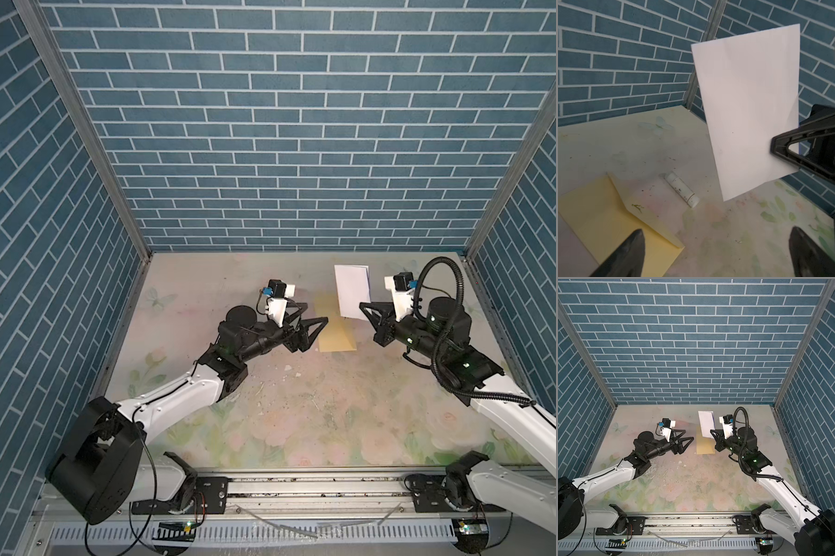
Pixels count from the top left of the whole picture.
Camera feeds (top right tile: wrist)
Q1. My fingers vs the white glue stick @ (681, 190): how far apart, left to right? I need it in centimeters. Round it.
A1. Left: 7 centimeters

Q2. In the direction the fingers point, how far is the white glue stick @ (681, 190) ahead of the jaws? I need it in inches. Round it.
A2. Around 10 inches

